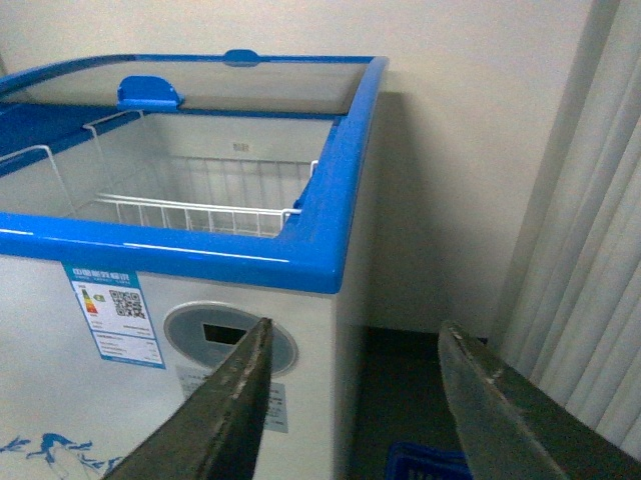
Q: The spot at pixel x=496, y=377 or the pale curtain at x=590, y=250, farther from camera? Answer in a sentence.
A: The pale curtain at x=590, y=250 is further away.
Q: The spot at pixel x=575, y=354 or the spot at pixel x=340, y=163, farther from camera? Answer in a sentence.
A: The spot at pixel x=575, y=354 is further away.
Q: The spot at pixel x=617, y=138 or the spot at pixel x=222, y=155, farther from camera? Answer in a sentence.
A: The spot at pixel x=222, y=155 is further away.
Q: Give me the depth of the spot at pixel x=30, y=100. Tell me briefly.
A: About 551 millimeters from the camera.
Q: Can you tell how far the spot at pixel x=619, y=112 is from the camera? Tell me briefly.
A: 500 millimeters from the camera.
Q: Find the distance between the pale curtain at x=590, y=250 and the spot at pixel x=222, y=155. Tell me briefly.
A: 705 millimeters or so.
